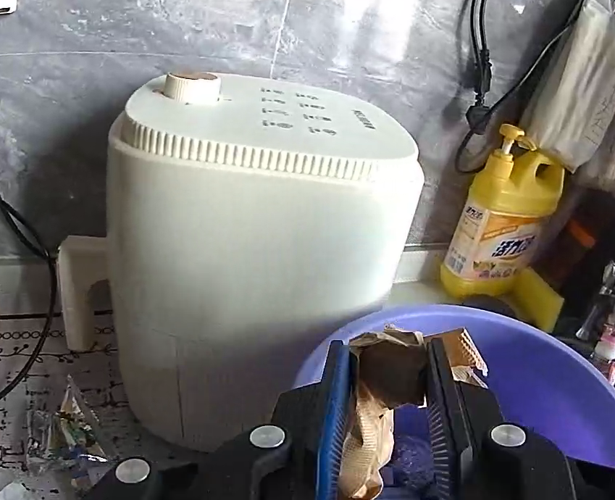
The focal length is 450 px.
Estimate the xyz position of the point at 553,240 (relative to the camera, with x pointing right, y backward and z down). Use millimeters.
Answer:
(385, -626, -15)

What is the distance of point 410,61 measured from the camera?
17.64 inches

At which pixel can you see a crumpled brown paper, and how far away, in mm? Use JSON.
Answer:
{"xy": [385, 379], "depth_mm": 119}

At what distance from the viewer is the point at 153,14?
0.342 meters

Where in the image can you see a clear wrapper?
[62, 430]

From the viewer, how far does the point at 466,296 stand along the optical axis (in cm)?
57.3

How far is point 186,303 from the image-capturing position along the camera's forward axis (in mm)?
247

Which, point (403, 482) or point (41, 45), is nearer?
point (403, 482)

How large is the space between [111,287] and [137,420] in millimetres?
136

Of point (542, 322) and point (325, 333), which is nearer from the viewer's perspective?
point (325, 333)

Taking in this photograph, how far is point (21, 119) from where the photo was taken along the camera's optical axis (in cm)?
34.5

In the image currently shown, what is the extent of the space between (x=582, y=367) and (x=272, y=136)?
0.750ft

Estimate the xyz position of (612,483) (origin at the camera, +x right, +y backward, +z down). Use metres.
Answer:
(0.051, -0.057, 0.042)

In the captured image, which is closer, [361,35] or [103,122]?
[103,122]

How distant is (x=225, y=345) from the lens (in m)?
0.263

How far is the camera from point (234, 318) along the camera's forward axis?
0.254 m

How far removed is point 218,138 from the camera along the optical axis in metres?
0.214

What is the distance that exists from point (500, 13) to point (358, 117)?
0.295 m

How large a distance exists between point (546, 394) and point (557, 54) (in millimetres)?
438

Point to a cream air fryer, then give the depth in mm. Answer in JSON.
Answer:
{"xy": [254, 241], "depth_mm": 232}
